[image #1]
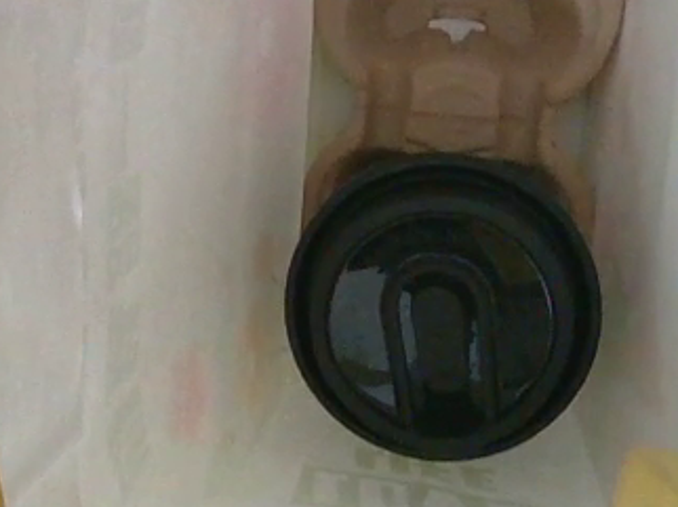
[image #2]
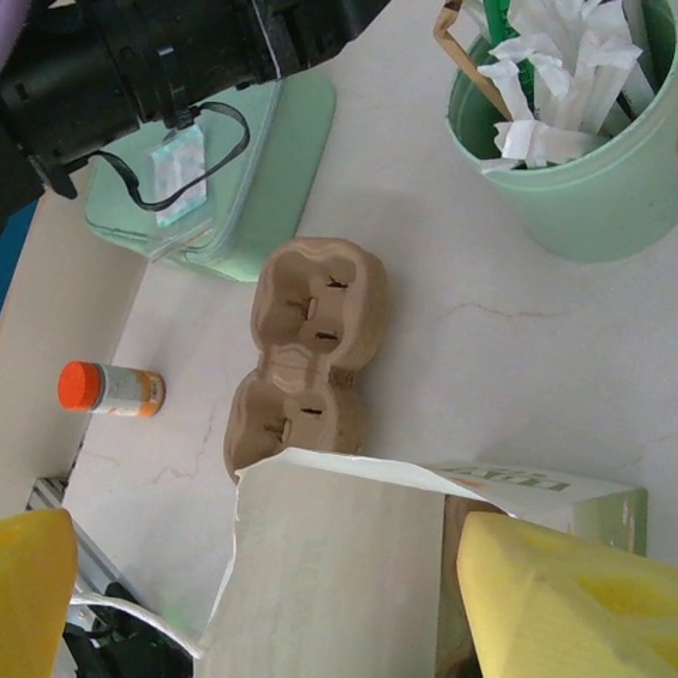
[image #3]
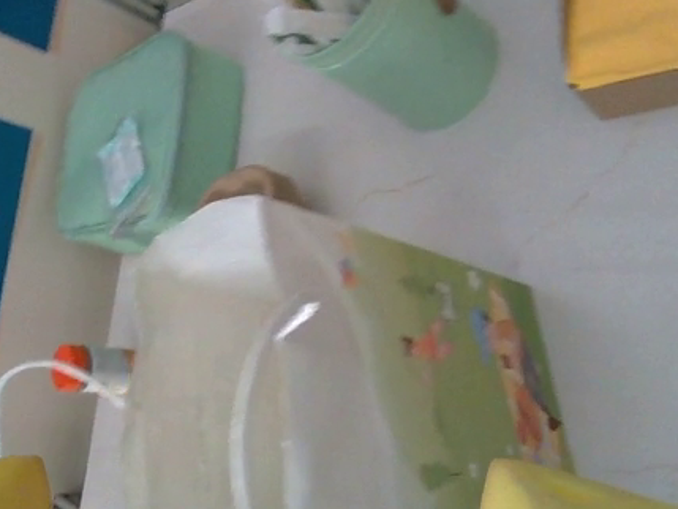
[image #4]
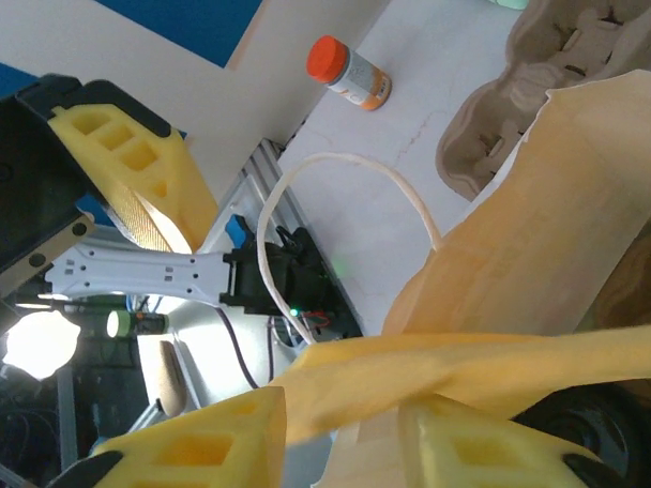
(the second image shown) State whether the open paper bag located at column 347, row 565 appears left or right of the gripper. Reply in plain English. Confirmed: right.
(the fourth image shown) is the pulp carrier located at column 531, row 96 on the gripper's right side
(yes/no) yes
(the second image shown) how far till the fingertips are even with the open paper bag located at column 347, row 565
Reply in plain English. 5.6 in.
